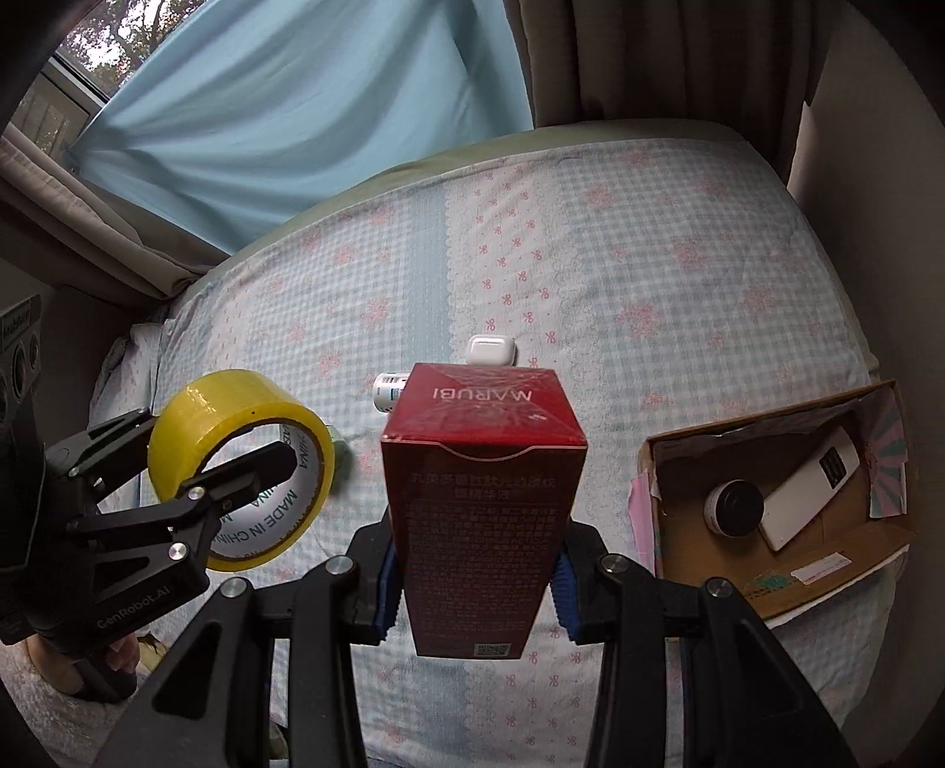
**Question:** Check whether the width of the red Marubi carton seen at (482, 508) is under 6.3 centimetres.
**Answer:** Yep.

**Question:** What is the depth value of the red Marubi carton seen at (482, 508)?
**Answer:** Approx. 7.5 centimetres.

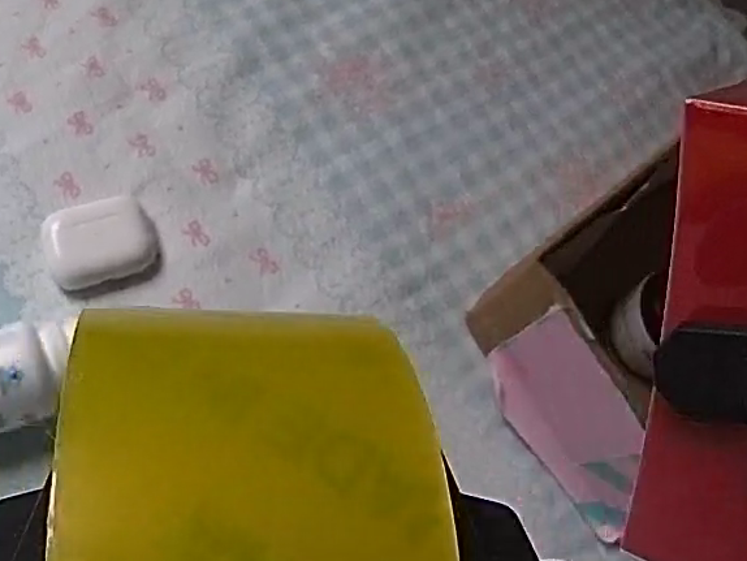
**Question:** Check whether the width of the white earbud case seen at (102, 245) is under 9.8 centimetres.
**Answer:** Yep.

**Question:** What is the depth value of the white earbud case seen at (102, 245)?
**Answer:** Approx. 41.2 centimetres.

